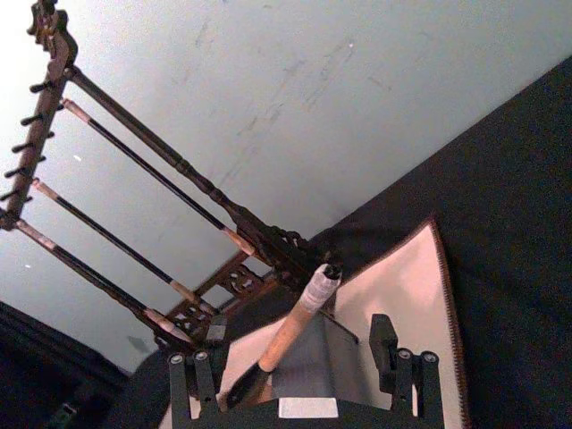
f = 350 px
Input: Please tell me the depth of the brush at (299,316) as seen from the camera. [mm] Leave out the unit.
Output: 220
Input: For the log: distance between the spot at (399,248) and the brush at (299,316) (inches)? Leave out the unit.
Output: 5.5
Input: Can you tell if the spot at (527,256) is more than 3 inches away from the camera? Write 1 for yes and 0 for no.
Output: 1
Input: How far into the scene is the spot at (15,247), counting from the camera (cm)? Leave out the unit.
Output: 78.5
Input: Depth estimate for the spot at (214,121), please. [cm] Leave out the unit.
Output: 46.3
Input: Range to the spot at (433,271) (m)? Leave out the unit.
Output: 0.264
